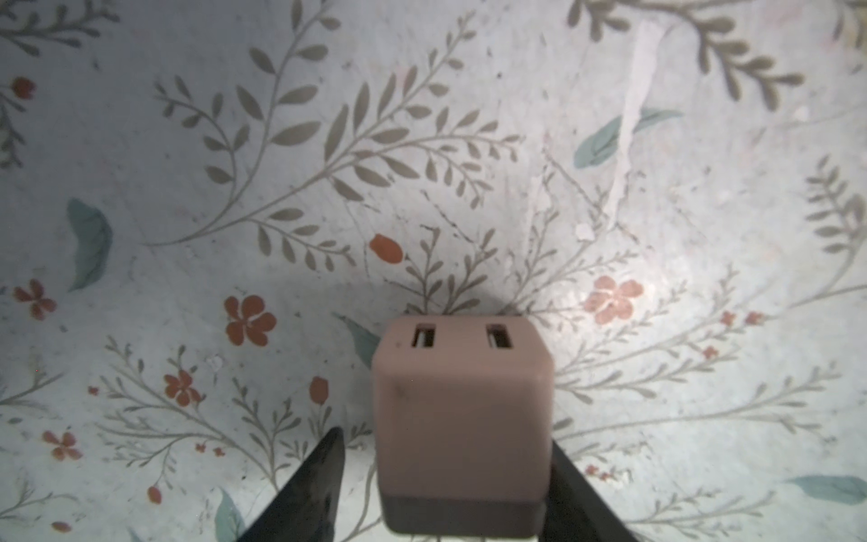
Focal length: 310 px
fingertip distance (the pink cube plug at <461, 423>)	3.6 centimetres
